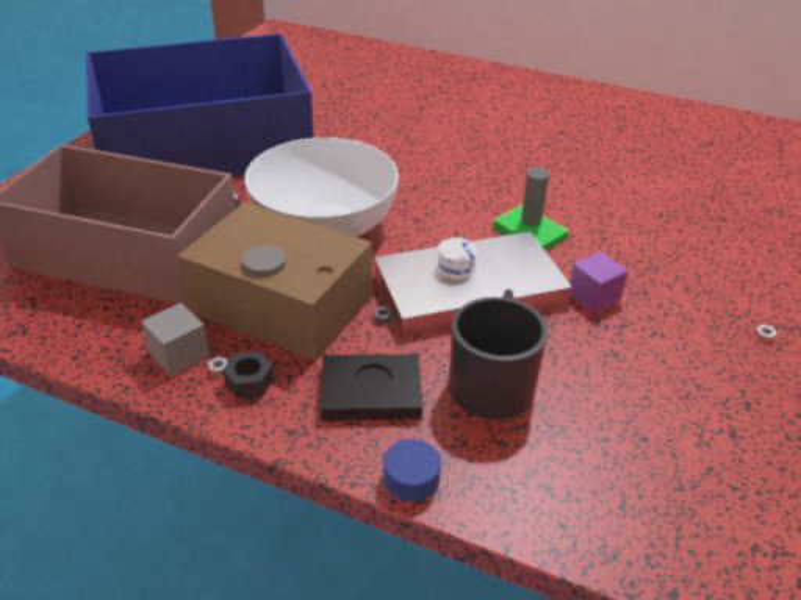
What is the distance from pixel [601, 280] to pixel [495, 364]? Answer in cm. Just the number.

20

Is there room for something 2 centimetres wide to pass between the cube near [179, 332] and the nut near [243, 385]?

Yep.

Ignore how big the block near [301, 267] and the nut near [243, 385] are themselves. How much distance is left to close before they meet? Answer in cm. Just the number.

3

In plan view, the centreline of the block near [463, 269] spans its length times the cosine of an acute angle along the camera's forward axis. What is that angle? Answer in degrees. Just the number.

72

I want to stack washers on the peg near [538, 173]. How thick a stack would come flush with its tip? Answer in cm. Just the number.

6

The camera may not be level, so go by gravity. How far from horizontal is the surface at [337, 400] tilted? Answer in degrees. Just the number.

2

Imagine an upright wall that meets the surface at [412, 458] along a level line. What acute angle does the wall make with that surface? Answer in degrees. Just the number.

90

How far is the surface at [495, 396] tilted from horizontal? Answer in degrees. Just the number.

89

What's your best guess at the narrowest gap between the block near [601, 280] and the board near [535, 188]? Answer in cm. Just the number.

7

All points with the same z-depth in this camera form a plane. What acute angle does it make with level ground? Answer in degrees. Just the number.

50

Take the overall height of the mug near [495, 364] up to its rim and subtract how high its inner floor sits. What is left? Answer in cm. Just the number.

7

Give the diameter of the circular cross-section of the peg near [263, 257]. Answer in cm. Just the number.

4

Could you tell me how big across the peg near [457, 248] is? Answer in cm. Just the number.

4

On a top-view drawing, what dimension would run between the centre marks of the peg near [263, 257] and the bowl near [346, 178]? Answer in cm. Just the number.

17

